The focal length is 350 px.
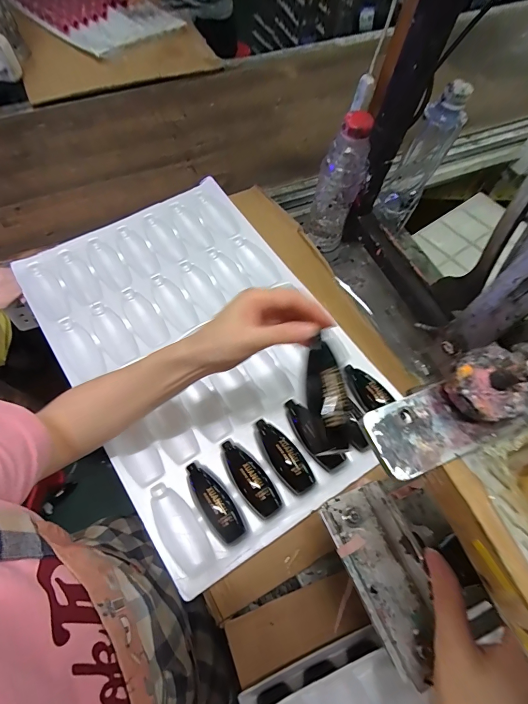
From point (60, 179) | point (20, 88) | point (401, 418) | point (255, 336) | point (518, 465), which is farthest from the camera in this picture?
point (20, 88)

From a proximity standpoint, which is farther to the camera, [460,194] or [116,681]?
[460,194]

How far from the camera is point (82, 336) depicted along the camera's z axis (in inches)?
20.10

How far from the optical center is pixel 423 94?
1.620 feet

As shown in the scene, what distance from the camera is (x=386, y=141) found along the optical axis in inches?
20.90

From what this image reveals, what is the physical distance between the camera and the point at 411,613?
257 mm

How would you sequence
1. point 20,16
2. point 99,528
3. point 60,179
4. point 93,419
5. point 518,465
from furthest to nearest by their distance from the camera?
point 20,16 > point 60,179 > point 99,528 > point 93,419 > point 518,465

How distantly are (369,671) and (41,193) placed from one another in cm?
94.6

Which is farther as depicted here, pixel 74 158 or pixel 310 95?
pixel 310 95

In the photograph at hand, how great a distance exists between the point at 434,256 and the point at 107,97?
2.844ft

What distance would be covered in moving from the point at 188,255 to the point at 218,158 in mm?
370

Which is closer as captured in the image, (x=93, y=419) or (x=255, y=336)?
(x=255, y=336)

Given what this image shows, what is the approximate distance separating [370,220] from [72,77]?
0.789 m

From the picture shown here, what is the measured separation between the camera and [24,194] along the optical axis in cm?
74.7

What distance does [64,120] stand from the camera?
0.860m

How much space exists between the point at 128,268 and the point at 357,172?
1.218 feet

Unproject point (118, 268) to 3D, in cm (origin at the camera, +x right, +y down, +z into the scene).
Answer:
(-23.7, -13.0, 56.7)

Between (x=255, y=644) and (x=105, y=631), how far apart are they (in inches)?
8.02

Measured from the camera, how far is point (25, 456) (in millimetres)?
276

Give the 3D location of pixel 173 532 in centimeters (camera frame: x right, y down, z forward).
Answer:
(-11.1, 22.3, 39.9)

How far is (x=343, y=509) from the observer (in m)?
0.290

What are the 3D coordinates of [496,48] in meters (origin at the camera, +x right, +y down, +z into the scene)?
(0.649, -0.846, 1.170)

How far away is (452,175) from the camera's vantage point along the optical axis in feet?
3.022
